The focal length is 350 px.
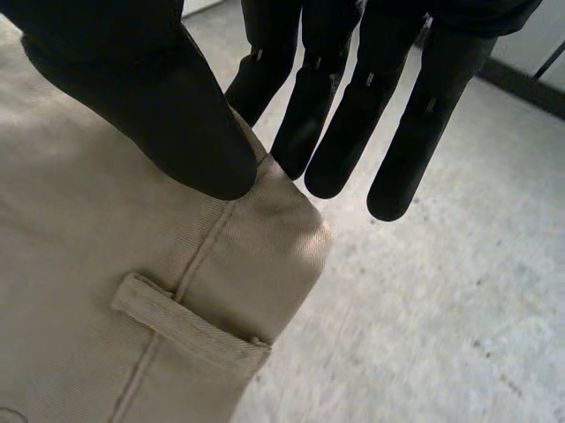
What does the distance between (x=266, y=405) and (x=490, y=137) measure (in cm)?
101.3

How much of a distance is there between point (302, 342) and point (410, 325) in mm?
196

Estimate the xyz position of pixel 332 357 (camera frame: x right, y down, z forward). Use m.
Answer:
(0.079, 0.223, 0.519)

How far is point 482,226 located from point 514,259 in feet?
0.307

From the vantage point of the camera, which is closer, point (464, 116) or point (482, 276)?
point (482, 276)

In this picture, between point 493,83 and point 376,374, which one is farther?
point 493,83

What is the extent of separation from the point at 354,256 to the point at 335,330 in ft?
0.505

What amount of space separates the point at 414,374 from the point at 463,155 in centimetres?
66.1

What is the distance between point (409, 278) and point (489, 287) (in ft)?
0.572

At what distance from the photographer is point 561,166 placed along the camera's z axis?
1.035 metres

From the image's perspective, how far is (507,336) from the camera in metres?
0.612

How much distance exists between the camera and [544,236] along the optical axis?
0.814 m

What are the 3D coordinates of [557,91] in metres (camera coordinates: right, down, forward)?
(0.988, -0.418, 1.224)

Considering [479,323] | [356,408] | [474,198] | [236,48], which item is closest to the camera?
[356,408]

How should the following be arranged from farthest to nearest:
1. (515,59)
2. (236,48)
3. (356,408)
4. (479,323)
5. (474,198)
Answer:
(515,59)
(236,48)
(474,198)
(479,323)
(356,408)

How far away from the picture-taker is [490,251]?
2.427 feet

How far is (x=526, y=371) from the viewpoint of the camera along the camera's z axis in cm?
57.6

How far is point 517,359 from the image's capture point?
1.926ft

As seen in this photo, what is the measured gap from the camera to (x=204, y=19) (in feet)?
3.585

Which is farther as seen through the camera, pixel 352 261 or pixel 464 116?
pixel 464 116

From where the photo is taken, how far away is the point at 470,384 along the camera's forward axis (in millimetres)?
539

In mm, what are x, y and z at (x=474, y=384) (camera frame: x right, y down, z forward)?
(306, 277, 541)

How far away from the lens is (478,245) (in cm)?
74.3
